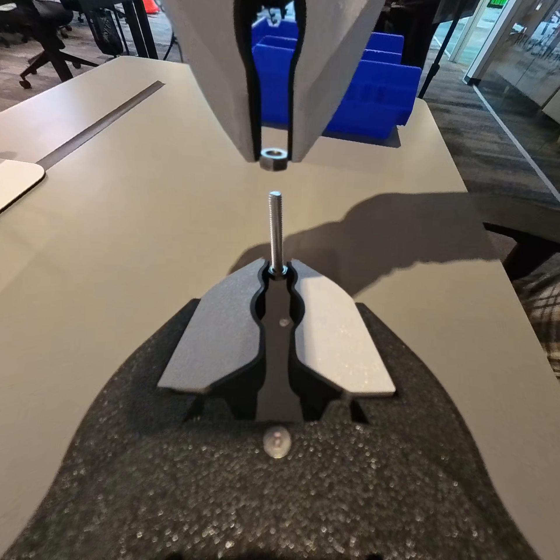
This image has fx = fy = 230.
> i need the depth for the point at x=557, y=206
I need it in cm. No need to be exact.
166 centimetres
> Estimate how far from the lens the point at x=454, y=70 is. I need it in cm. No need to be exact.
350 centimetres
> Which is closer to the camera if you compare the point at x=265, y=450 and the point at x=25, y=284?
the point at x=265, y=450
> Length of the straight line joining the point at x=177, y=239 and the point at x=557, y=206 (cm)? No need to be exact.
255 centimetres
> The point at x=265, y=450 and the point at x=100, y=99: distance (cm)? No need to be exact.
64 centimetres
